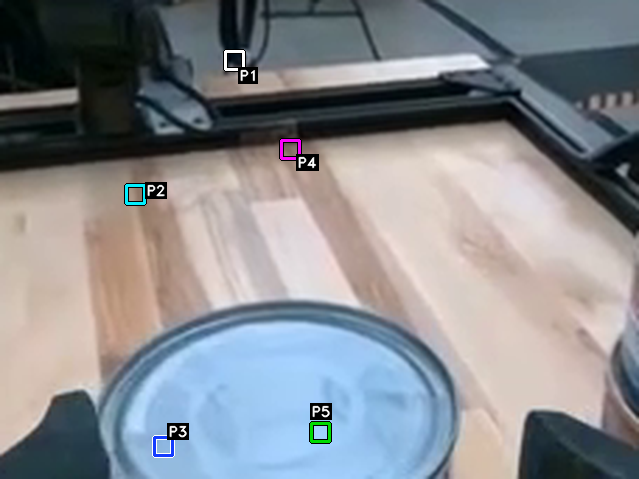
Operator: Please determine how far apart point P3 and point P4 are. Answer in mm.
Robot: approx. 622 mm
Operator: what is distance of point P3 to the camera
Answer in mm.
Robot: approx. 200 mm
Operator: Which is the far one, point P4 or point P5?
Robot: point P4
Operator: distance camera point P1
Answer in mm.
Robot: approx. 1599 mm
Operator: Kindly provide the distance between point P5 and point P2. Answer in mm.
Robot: approx. 551 mm
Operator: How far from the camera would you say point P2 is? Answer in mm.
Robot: approx. 728 mm
